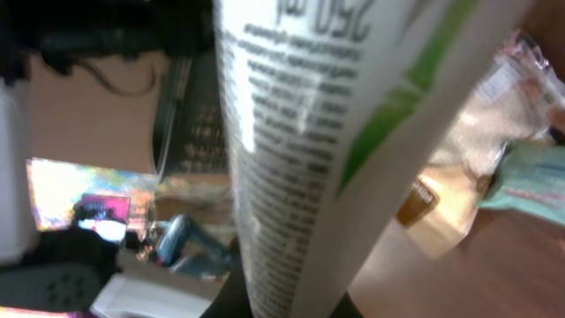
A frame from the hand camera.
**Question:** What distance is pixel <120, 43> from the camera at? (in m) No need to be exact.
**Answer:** In this image, the depth of pixel <120, 43> is roughly 0.28 m.

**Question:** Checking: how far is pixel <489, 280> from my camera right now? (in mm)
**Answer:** The range from the camera to pixel <489, 280> is 297 mm.

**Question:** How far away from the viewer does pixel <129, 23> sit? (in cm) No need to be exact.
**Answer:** Seen from the camera, pixel <129, 23> lies at a depth of 28 cm.

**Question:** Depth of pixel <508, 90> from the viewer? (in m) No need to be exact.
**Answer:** The camera sees pixel <508, 90> at a depth of 0.28 m.

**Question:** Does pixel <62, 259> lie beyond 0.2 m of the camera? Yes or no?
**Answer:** Yes.

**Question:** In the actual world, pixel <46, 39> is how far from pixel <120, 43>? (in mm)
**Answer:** The segment joining pixel <46, 39> and pixel <120, 43> has a length of 61 mm.

